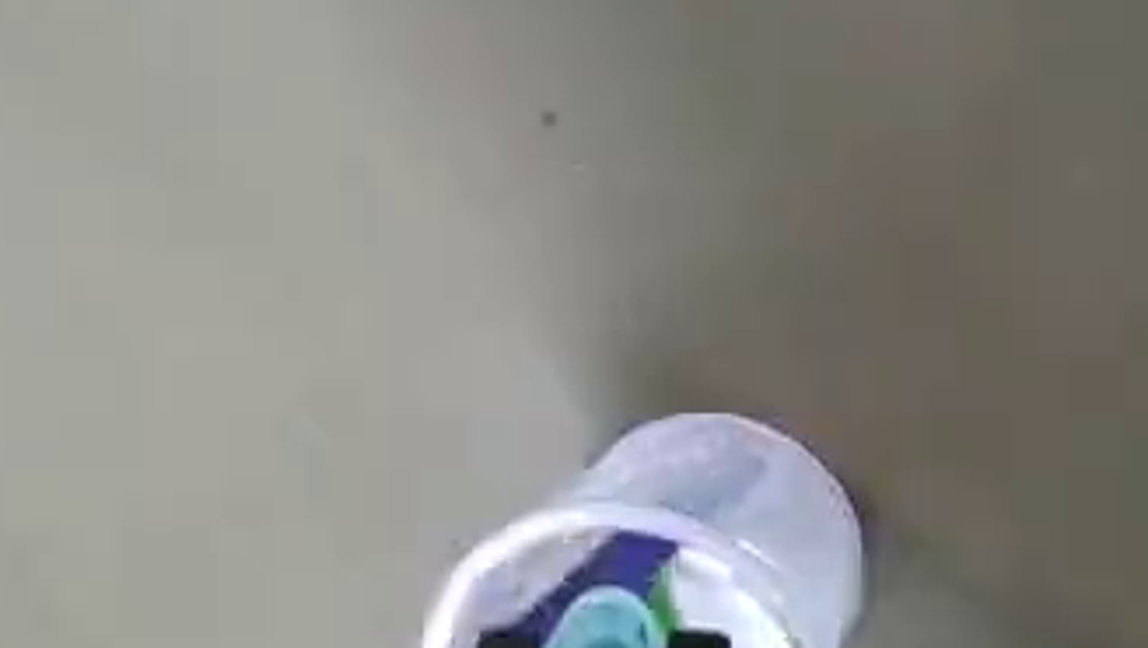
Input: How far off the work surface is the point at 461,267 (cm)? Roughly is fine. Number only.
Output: 0
